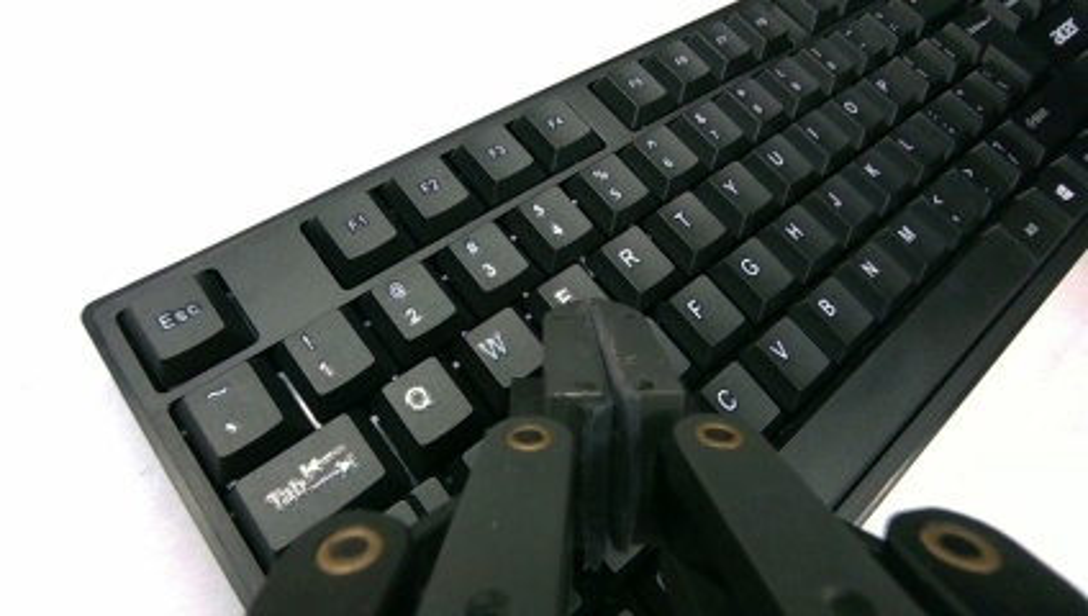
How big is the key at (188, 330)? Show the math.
Real size ≈ 1.9 cm
Endpoints: (162, 283), (208, 366)
Size in pixels = √((208 − 162)² + (366 − 283)²) = 95 px
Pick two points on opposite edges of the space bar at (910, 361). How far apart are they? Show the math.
Real size ≈ 1.5 cm
Endpoints: (886, 339), (935, 385)
Size in pixels = √((935 − 886)² + (385 − 339)²) = 67 px
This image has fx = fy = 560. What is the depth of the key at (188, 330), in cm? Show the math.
Distance = focal length × real size ÷ size in pixels = 560 × 1.9 ÷ 95 = 11.2 cm
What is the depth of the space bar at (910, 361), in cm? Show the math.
Distance = focal length × real size ÷ size in pixels = 560 × 1.5 ÷ 67 = 12.5 cm
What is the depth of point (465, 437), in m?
0.11
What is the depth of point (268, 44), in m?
0.17
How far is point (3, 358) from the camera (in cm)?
11.6
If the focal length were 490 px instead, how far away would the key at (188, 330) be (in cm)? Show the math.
Distance = focal length × real size ÷ size in pixels = 490 × 1.9 ÷ 95 = 9.8 cm
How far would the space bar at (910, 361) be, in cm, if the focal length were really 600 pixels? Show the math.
Distance = focal length × real size ÷ size in pixels = 600 × 1.5 ÷ 67 = 13.4 cm
